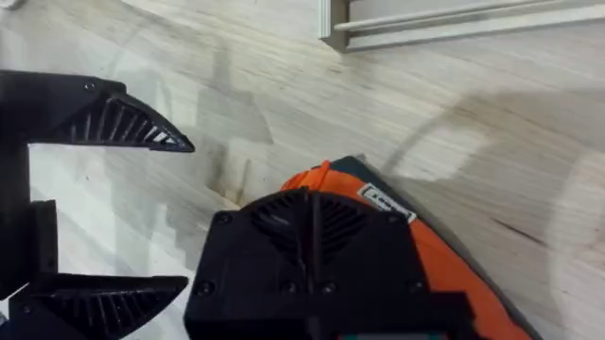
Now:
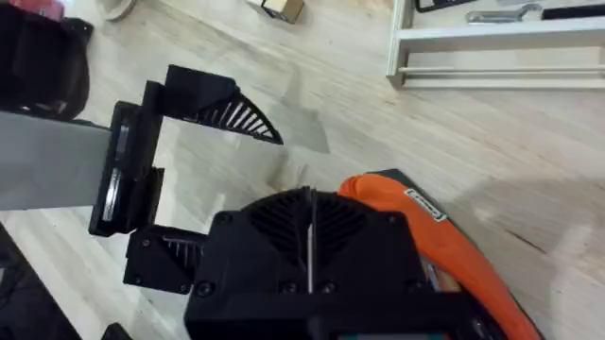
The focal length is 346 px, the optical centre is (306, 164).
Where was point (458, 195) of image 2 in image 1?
[432, 181]
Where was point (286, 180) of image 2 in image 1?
[230, 181]
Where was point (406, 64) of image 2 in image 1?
[347, 18]
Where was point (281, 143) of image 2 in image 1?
[190, 148]
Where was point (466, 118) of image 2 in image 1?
[431, 80]
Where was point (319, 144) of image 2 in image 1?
[260, 134]
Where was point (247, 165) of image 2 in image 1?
[183, 167]
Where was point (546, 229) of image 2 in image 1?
[545, 214]
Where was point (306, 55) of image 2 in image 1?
[229, 21]
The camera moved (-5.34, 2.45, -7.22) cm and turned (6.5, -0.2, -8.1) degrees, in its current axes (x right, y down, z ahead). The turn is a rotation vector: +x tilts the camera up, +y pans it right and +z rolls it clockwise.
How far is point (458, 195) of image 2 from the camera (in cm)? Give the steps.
In image 1: (432, 181)
Lens distortion: small
Without the rotation = (432, 181) rotated by (-6.5, 0.2, 8.1) degrees = (429, 239)
Parallax in y = 239 - 195 = 44 px
Pixels from centre = 239 - 164 = 75 px
Depth = (focal length · move down - pixels from centre · move ahead) / parallax = (346 · 2.45 - 75 · (-7.22)) / 44 = (847.7 - (-541.5)) / 44 = 1389.2 / 44 = 31.6 cm
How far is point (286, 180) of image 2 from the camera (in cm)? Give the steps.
In image 1: (230, 181)
Lens distortion: small
Without the rotation = (230, 181) rotated by (-6.5, 0.2, 8.1) degrees = (226, 210)
Parallax in x = 226 - 286 = -60 px
Pixels from centre = 226 - 306 = -80 px
Depth = (focal length · move right - pixels from centre · move ahead) / parallax = (346 · (-5.34) - (-80) · (-7.22)) / (-60) = (-1847.64 - 577.6) / (-60) = -2425.24 / (-60) = 40.4 cm
